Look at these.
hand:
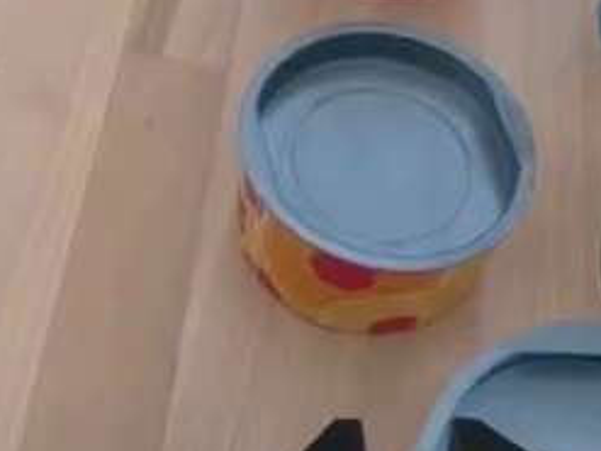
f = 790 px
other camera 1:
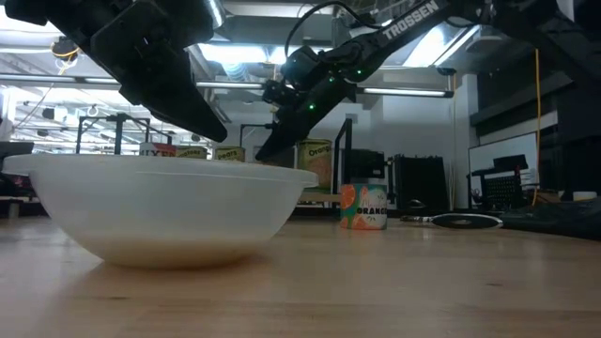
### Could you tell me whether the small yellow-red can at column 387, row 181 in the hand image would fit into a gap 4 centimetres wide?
No

